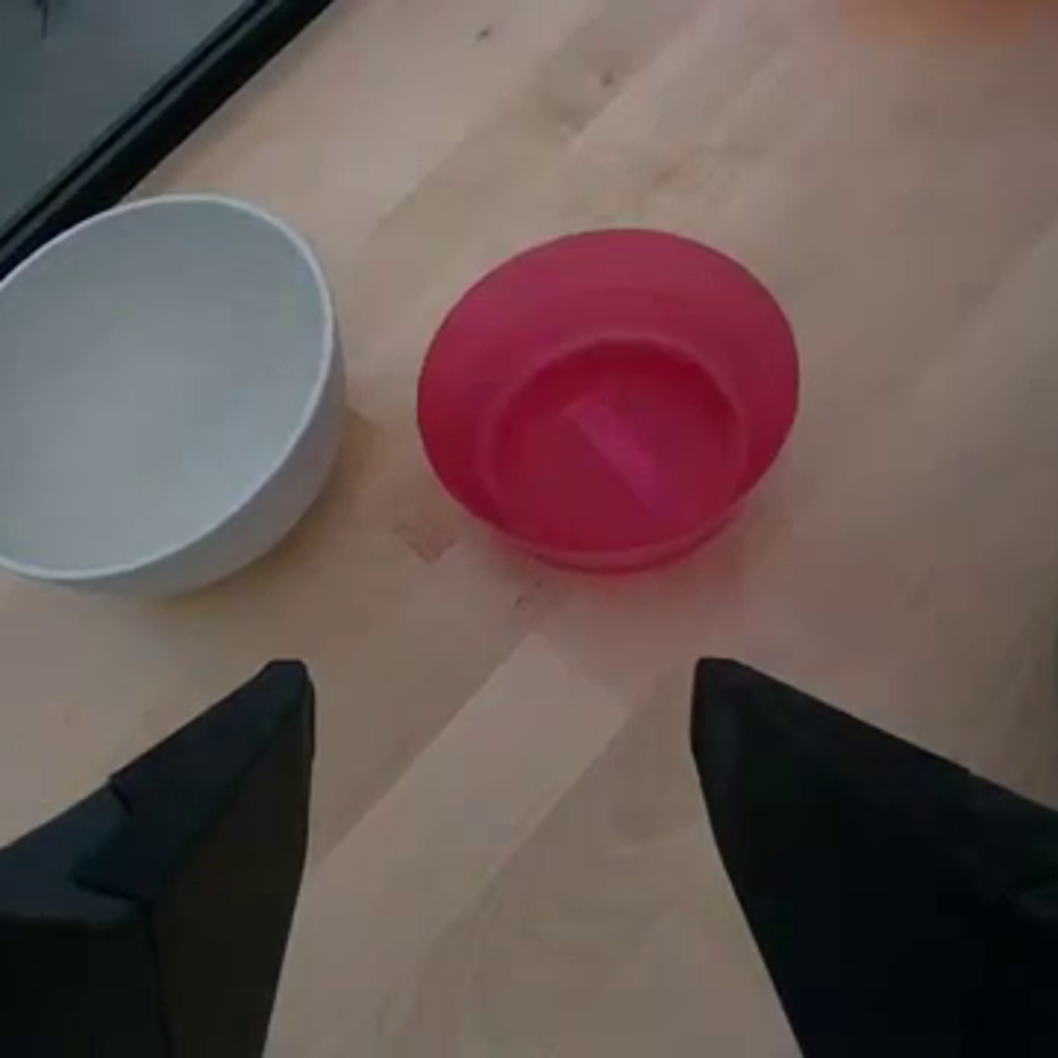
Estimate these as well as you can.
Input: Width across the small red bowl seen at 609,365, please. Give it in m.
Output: The small red bowl seen at 609,365 measures 0.114m across.
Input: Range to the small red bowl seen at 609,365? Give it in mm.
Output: The estimated depth of the small red bowl seen at 609,365 from the camera is 346mm.
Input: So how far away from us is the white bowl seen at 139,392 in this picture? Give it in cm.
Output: The white bowl seen at 139,392 is at a depth of 38.8cm.
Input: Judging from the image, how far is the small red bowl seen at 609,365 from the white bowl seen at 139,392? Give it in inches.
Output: The real-world distance between the small red bowl seen at 609,365 and the white bowl seen at 139,392 is approximately 7.4in.
